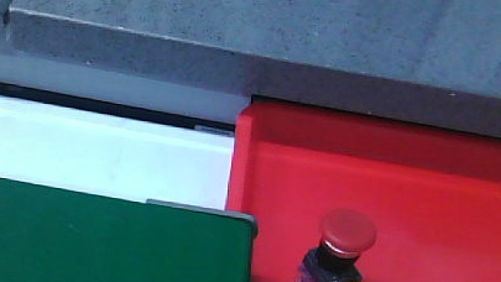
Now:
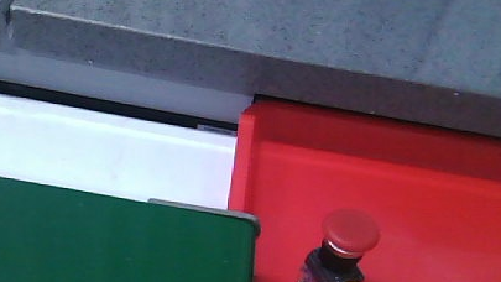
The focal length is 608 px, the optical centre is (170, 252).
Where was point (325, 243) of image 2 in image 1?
[323, 243]
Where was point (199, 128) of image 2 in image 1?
[197, 128]
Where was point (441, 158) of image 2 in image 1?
[438, 159]
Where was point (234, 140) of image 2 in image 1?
[232, 140]
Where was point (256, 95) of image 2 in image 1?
[254, 96]
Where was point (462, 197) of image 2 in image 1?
[459, 197]
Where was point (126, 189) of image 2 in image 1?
[124, 190]
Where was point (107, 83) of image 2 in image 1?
[104, 84]
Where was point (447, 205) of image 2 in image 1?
[444, 206]
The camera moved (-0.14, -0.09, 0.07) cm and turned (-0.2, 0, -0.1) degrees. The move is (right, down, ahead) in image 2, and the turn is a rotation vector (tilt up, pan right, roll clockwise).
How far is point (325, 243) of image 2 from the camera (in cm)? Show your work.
Same point in image 1: (323, 243)
Lens distortion: small
With the camera's turn undone = (323, 243) rotated by (0.2, 0, 0.1) degrees = (323, 241)
Shift in x = 323 − 325 = -2 px, too small to triangulate
Depth ≈ 41.9 cm
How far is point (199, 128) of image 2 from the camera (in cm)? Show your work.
Same point in image 1: (197, 128)
Lens distortion: small
With the camera's turn undone = (197, 128) rotated by (0.2, 0, 0.1) degrees = (197, 126)
Shift in x = 197 − 199 = -2 px, too small to triangulate
Depth ≈ 58.7 cm
